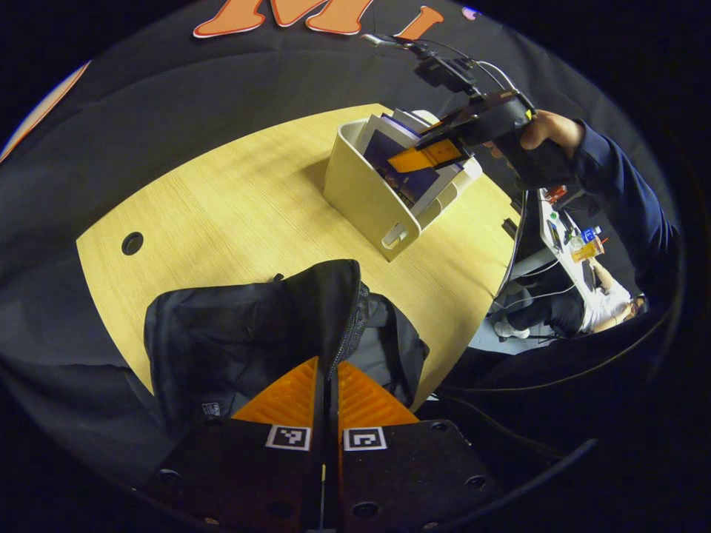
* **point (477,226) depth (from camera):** 63.1 cm
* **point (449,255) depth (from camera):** 55.0 cm
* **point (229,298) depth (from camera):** 32.3 cm
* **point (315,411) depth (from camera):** 8.3 cm
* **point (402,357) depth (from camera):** 36.9 cm
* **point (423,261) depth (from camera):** 51.7 cm
